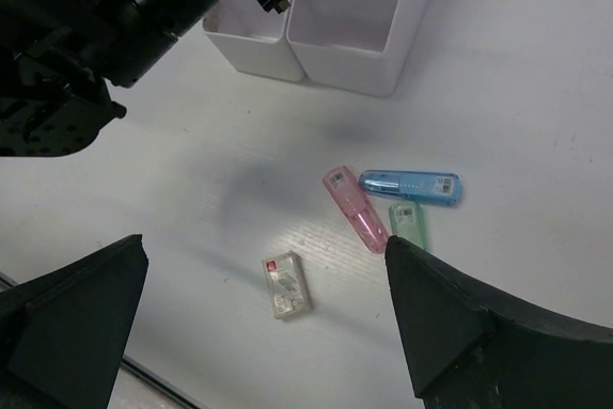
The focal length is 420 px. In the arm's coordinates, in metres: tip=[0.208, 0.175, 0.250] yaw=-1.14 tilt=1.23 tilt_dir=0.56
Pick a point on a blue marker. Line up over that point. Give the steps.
Blue marker: pixel (422, 187)
Where the gripper would land: (371, 301)
Gap right in the picture ~ 0.051 m
Gap up in the picture ~ 0.092 m
Picture right, in the arm's axes = (cos(yaw), sin(yaw)) = (cos(-1.14), sin(-1.14)) = (0.418, -0.909)
Picture up, in the arm's axes = (-sin(yaw), cos(yaw)) = (0.909, 0.418)
Move = gap right * picture right + gap up * picture up = 0.051 * (0.418, -0.909) + 0.092 * (0.909, 0.418) = (0.105, -0.008) m
Goal = tip + move = (0.208, 0.175) + (0.105, -0.008) = (0.313, 0.167) m
Length of the move = sqrt(0.105**2 + (-0.008)**2) = 0.105 m
Lined up to begin with (within 0.02 m)? 0.105 >= 0.02, so no
